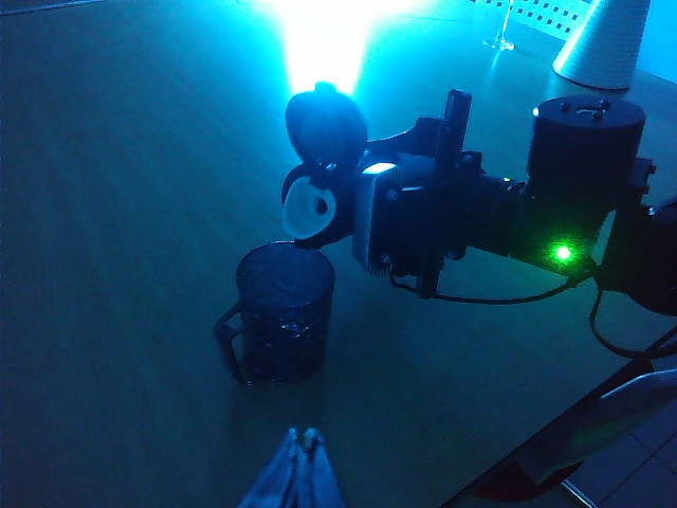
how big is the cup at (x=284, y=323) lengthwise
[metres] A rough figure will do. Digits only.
0.12
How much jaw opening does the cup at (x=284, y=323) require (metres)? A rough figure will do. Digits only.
0.08
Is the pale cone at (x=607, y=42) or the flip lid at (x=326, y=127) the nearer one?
flip lid
